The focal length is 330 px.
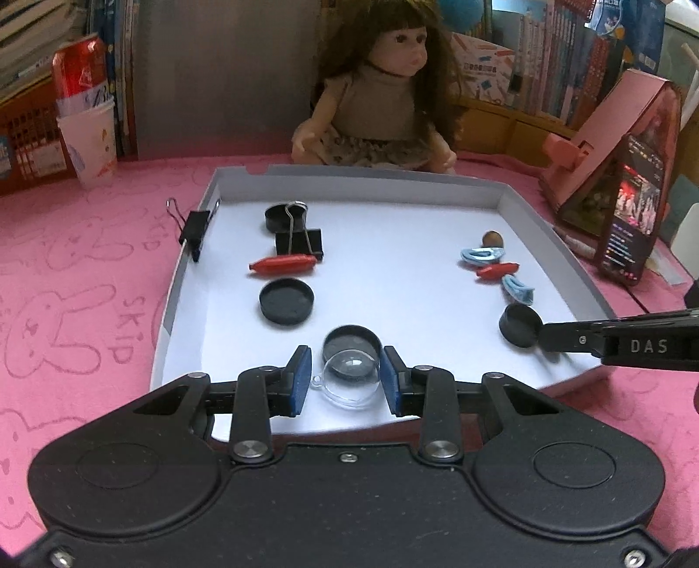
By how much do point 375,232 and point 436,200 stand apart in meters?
0.09

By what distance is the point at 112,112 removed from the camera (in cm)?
26.6

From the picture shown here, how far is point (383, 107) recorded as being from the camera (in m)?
0.32

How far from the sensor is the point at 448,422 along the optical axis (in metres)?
0.07

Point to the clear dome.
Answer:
[350,381]

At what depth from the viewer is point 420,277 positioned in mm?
241

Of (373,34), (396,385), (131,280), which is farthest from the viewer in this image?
(373,34)

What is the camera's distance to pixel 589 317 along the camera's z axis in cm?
21.5

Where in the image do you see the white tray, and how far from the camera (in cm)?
[563, 258], 24.9 cm

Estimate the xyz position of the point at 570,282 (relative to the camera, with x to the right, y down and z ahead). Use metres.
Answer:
(0.195, 0.006, 0.239)

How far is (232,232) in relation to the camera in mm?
247

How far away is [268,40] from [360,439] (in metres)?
0.41

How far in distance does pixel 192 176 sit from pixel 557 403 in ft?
1.19

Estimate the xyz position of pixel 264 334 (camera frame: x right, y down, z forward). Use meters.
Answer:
(-0.049, 0.035, 0.185)

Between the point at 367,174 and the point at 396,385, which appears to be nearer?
the point at 396,385

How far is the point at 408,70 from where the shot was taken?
0.29 metres

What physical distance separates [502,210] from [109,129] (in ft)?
1.51

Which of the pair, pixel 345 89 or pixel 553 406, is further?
pixel 345 89

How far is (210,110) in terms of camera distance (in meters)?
0.34
